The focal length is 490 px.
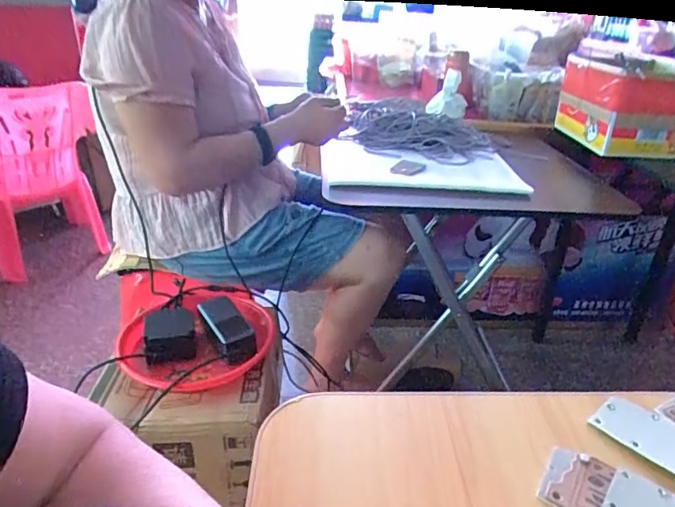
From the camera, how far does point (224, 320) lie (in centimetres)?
82.8

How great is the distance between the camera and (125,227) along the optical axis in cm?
108.1

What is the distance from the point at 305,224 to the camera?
0.98 meters

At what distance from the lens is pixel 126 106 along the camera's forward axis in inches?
35.01

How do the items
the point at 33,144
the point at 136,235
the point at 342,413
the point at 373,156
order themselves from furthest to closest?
1. the point at 33,144
2. the point at 373,156
3. the point at 136,235
4. the point at 342,413

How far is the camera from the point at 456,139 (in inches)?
43.42

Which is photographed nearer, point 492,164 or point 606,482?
point 606,482

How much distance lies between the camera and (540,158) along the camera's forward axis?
122.8 cm

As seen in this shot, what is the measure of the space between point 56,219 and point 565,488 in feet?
7.60

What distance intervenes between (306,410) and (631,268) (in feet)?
5.24

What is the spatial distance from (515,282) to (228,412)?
119.7 cm

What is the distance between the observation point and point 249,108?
104.1cm

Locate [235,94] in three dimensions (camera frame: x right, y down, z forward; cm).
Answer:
(-20.1, -31.6, 99.5)

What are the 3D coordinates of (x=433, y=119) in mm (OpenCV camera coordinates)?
(226, -316, 1141)

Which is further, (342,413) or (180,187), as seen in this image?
(180,187)

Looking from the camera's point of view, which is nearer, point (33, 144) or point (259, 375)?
point (259, 375)

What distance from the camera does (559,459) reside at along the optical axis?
0.35 metres

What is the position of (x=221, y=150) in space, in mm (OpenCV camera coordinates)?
(-208, -186, 903)

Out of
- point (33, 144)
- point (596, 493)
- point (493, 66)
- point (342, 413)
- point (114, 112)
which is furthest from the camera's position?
point (33, 144)

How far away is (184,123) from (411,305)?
3.231ft

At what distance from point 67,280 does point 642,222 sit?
6.896 feet

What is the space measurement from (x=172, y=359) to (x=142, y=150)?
0.40 m

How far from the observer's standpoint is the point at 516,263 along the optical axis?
5.197 ft
